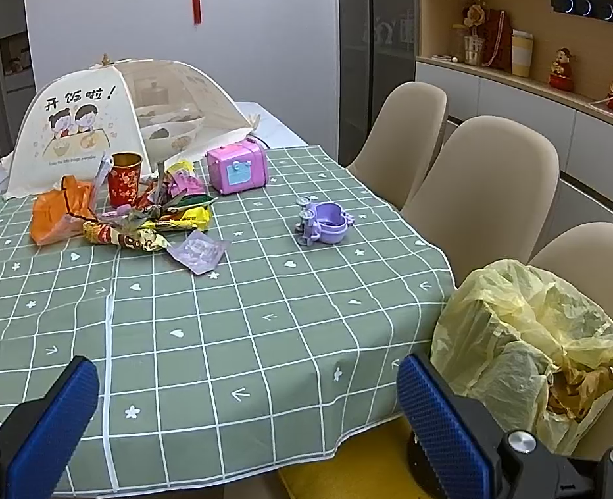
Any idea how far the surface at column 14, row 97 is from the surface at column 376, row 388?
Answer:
459.9 centimeters
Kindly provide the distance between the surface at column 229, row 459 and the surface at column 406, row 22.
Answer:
174.9 centimeters
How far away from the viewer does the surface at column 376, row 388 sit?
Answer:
43.3 centimeters
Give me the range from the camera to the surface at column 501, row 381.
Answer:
32.7 centimeters
